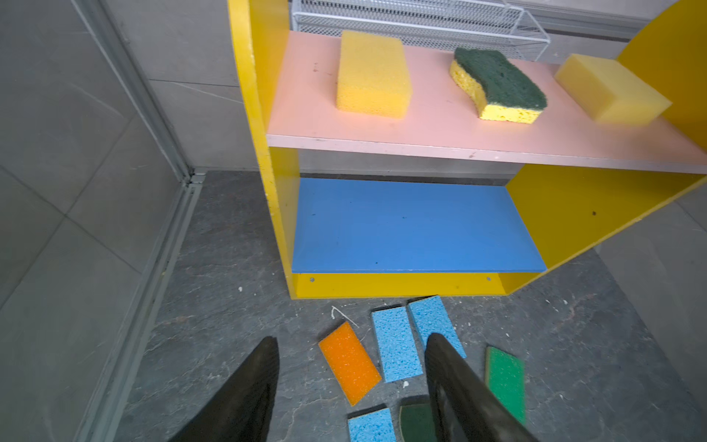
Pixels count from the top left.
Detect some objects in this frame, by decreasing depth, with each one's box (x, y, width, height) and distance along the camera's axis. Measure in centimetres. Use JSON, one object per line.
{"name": "light blue sponge", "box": [408, 296, 58, 62], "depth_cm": 53.2}
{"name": "green scouring pad", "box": [485, 347, 40, 78], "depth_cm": 48.2}
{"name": "light blue sponge", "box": [372, 307, 51, 75], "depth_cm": 47.9}
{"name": "orange sponge", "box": [319, 322, 62, 84], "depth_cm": 45.5}
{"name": "yellow shelf unit", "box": [229, 0, 478, 299], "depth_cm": 44.8}
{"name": "green scouring pad", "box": [399, 403, 38, 39], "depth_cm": 41.9}
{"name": "yellow sponge block", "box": [555, 54, 117, 72], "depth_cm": 27.9}
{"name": "dark green sponge", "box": [454, 48, 93, 63], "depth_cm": 26.7}
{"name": "green scouring pad", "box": [450, 48, 97, 75], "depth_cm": 25.8}
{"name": "yellow sponge block", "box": [337, 31, 75, 87], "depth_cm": 23.1}

